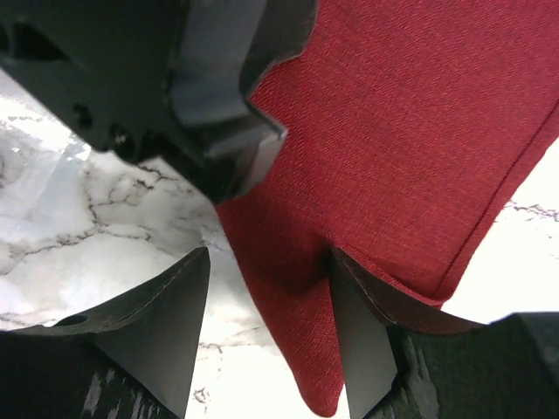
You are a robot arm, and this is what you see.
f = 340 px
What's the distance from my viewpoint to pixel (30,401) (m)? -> Around 0.049 m.
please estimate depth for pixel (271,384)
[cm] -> Maybe 21.1 cm.
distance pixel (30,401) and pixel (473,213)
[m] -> Straight line: 0.214 m.
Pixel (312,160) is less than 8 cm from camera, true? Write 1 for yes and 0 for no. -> 0
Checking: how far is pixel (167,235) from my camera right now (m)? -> Roughly 0.150 m from the viewpoint.
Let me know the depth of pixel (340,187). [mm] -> I'd estimate 164 mm.
